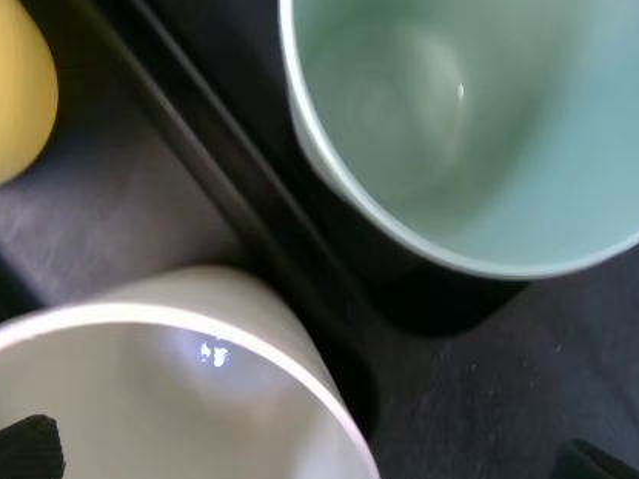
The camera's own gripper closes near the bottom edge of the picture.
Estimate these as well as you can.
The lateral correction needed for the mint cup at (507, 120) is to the right.
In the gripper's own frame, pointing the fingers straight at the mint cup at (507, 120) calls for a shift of 5.6 cm right and 4.9 cm up.
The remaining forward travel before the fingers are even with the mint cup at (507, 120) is 7.8 cm.
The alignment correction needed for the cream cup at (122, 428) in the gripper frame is 5.3 cm left and 3.0 cm down.
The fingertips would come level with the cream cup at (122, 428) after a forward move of 3.7 cm.
